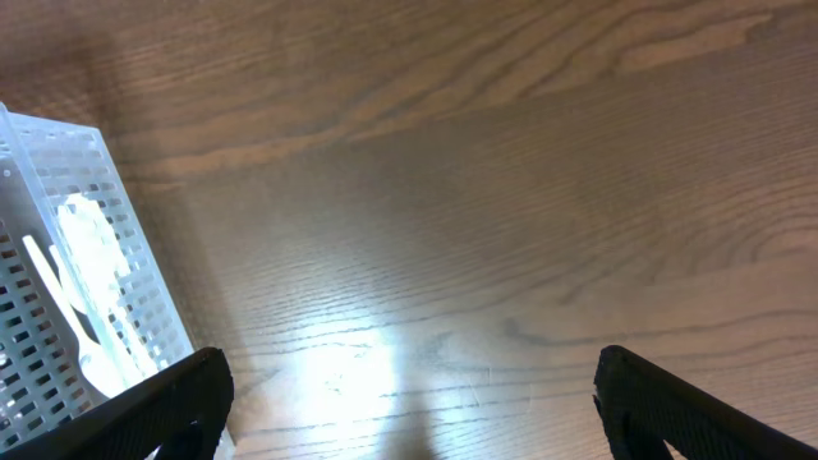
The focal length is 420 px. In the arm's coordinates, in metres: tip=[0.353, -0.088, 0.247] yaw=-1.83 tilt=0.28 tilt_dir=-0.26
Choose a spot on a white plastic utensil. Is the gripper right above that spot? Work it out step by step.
White plastic utensil: at (97, 368)
Going straight down, the gripper lands at: (407, 224)
Error right in the picture ≈ -0.278 m
Error up in the picture ≈ -0.131 m
Picture right, in the arm's axes = (cos(yaw), sin(yaw)) = (cos(-1.83), sin(-1.83)) = (-0.256, -0.967)
Picture up, in the arm's axes = (-sin(yaw), cos(yaw)) = (0.967, -0.256)
Move = error right · picture right + error up · picture up = -0.278 · (-0.256, -0.967) + (-0.131) · (0.967, -0.256) = (-0.056, 0.302) m
Goal = tip + move = (0.353, -0.088) + (-0.056, 0.302) = (0.297, 0.214) m
Length of the move = √((-0.056)² + 0.302²) = 0.307 m
Lined up (within 0.02 m)? 0.307 ≥ 0.02, so no
